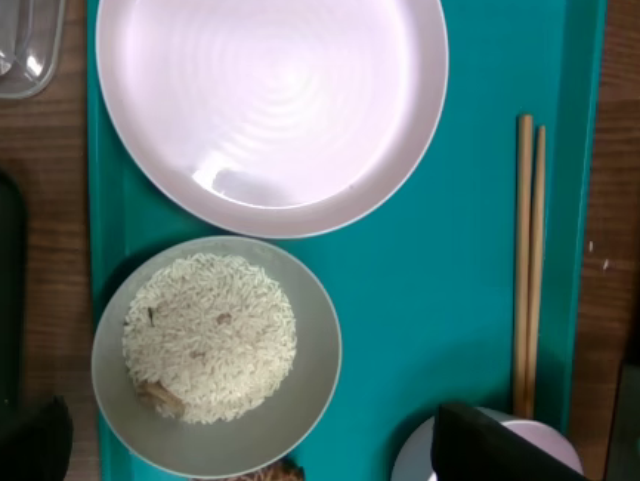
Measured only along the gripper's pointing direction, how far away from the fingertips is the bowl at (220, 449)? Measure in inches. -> 4.4 in from the fingertips.
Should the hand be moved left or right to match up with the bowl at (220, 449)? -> I'd say left.
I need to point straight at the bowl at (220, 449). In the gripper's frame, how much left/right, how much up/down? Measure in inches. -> Shift 0.7 in left and 5.3 in down.
